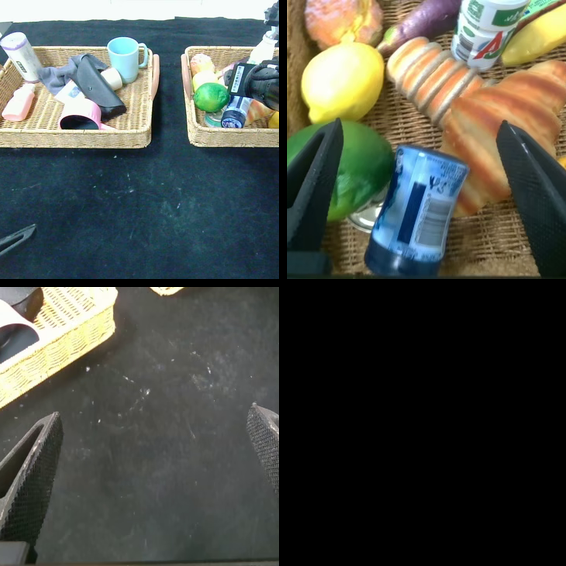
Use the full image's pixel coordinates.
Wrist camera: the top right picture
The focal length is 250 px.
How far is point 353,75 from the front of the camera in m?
0.204

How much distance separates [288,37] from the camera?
0.685 feet

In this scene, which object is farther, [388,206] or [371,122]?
[371,122]

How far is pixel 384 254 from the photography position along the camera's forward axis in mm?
143

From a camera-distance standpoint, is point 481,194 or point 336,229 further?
point 336,229

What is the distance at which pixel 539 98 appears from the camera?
0.588ft

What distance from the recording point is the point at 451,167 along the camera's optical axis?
149mm

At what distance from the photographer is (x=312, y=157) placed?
0.095m

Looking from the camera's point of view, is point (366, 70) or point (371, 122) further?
point (371, 122)

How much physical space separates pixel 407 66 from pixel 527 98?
0.354 feet

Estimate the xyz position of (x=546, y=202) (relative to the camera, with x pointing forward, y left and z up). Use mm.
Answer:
(88, -40, -21)

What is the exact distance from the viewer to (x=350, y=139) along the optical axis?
158mm

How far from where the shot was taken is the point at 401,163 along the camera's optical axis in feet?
0.504

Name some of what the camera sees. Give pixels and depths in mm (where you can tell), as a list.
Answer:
- striped orange croissant-shaped bread (504, 116)
- purple vegetable (421, 28): 253 mm
- yellow lemon (343, 81): 201 mm

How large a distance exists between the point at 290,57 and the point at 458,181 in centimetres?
17.5

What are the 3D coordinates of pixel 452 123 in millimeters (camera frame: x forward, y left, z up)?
(188, -18, 12)

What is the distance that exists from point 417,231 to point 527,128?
9.8cm

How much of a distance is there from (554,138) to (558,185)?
10.1 centimetres
